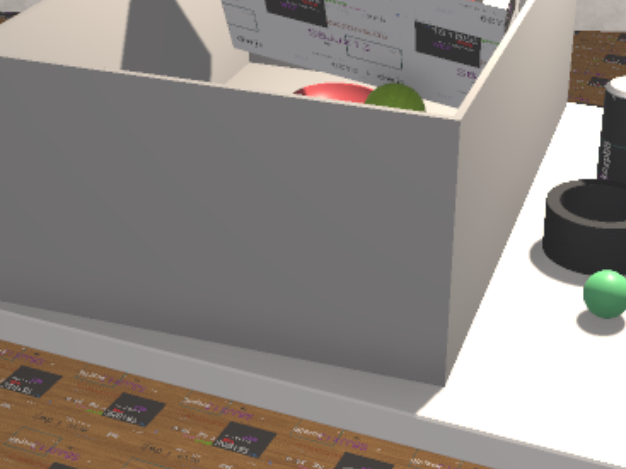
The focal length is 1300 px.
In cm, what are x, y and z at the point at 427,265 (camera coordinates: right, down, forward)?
(8.4, 2.2, 95.5)

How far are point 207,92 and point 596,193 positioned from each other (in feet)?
1.41

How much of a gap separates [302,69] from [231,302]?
2.013 ft

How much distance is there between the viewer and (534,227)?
1.23m

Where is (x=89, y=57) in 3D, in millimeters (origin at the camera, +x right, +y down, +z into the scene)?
(-207, -164, 1206)

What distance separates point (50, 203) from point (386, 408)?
0.31 m

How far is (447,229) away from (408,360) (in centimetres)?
11.9

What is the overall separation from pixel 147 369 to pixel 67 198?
0.15 m

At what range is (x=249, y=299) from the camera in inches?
40.21

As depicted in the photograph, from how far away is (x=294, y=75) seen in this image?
1.56 metres

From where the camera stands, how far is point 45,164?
1.03m

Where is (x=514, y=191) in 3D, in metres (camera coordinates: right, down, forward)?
(0.185, -0.039, 1.195)

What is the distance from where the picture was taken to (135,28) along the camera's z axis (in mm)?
1286

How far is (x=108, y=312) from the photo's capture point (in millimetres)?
1074

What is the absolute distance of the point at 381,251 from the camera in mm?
963

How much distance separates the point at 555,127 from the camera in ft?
4.67

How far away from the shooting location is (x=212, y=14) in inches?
57.74
